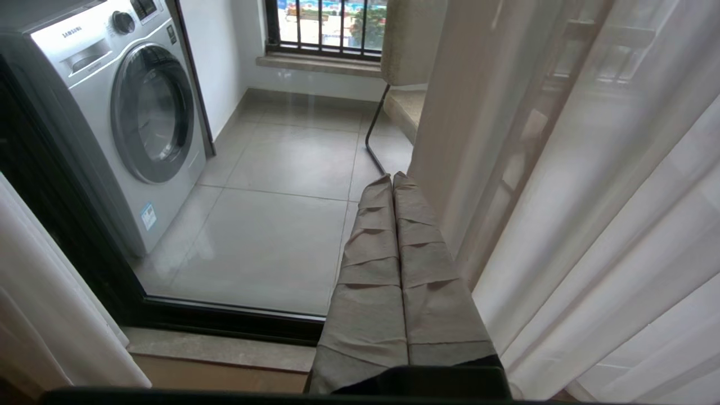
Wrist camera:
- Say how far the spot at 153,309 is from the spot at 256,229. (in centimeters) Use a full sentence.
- A straight line from the spot at 153,309 to the spot at 256,229 would be 46.0 centimetres long.
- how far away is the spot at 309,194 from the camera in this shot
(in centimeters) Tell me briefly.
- The spot at 309,194 sits 160.1 centimetres from the camera.
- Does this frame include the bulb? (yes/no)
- No
